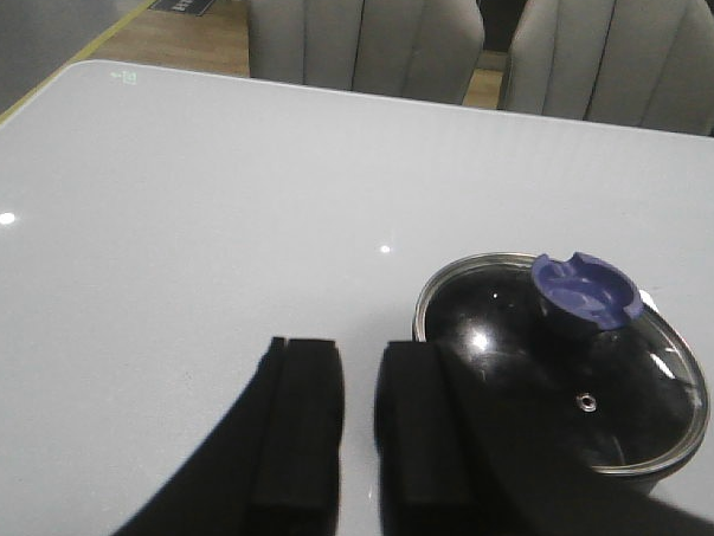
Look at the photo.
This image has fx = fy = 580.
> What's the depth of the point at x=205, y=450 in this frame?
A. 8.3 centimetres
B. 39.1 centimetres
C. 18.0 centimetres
A.
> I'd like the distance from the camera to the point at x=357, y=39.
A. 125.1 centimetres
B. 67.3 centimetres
A.
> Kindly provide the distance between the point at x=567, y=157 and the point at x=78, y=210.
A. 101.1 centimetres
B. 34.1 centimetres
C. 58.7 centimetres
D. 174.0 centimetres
C.
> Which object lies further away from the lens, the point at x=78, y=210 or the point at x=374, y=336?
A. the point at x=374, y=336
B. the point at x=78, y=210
B.
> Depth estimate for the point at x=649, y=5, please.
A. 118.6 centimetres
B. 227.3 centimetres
A.
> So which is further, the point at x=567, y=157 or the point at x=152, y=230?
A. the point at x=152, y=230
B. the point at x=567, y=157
B.
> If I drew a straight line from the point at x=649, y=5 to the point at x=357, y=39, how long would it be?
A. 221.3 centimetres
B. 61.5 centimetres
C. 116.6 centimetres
B.
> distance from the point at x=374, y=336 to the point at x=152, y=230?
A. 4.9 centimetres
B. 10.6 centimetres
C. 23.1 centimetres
C.
